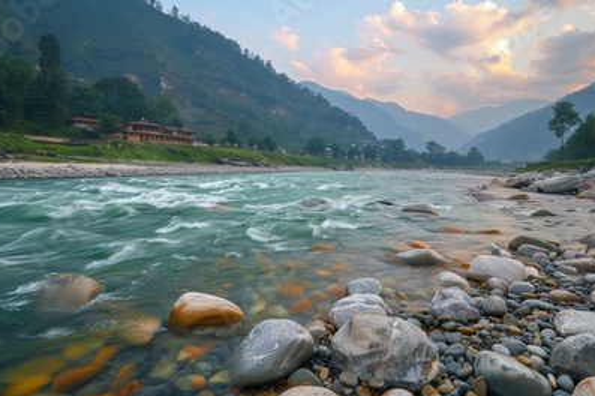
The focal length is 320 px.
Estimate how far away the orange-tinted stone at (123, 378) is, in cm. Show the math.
Edge pixels: (133, 363), (114, 390)
Real size ~ 38.9 cm
Apparent size = sqrt((133 - 114)**2 + (390 - 363)**2) = 33 px
Distance from the camera = focal length * real size / apparent size = 320 * 38.9 / 33 = 377.2 cm
